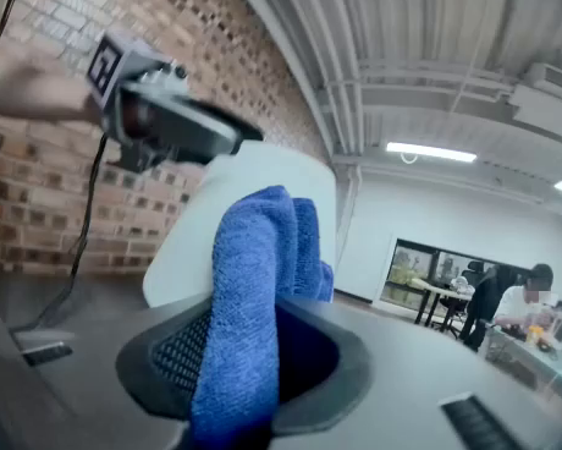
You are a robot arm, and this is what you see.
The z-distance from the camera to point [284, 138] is 144 cm.
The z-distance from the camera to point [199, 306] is 8 cm.
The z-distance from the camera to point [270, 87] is 110 cm.
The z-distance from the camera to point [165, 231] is 68 cm.
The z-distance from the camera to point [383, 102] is 185 cm.
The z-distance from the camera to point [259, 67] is 95 cm.
